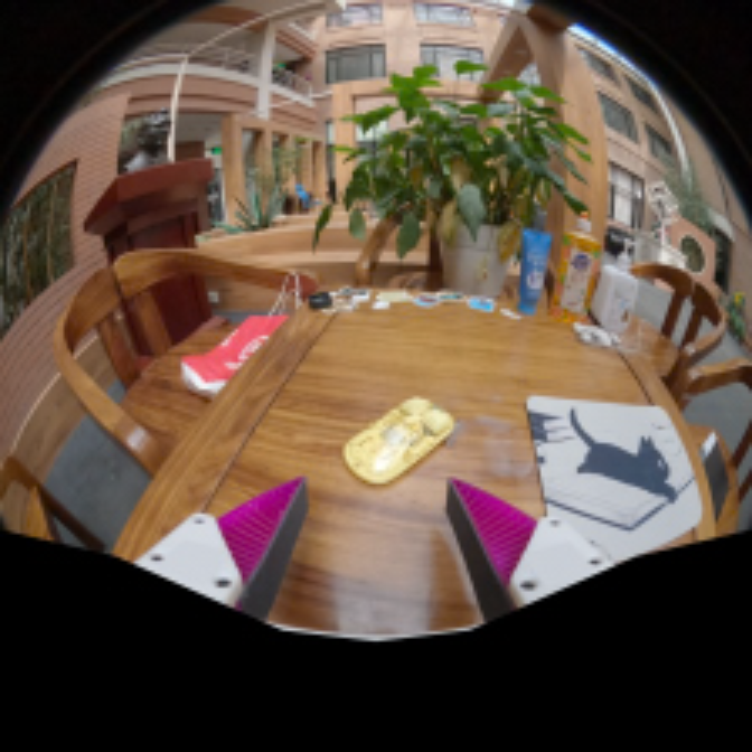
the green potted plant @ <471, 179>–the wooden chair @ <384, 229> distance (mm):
369
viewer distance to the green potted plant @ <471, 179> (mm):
780
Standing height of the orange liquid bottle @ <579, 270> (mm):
174
